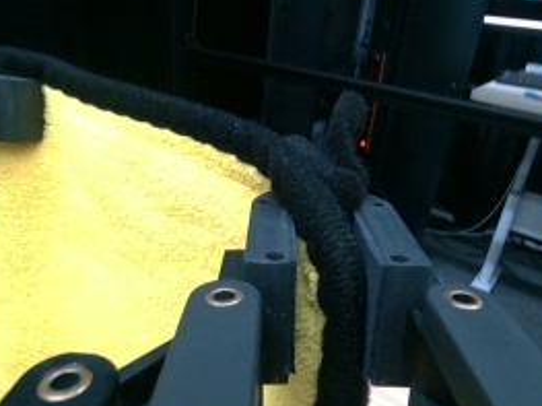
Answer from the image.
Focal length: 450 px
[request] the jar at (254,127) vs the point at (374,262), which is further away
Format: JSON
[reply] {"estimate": null}
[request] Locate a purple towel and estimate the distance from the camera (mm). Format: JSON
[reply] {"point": null, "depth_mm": null}
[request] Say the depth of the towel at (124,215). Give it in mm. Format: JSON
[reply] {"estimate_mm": 156}
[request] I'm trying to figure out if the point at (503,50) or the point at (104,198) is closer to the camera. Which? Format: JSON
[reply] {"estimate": "point at (104,198)"}
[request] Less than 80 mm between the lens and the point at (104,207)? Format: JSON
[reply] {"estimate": false}
